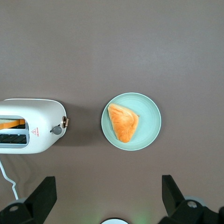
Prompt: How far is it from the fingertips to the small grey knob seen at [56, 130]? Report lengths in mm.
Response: 360

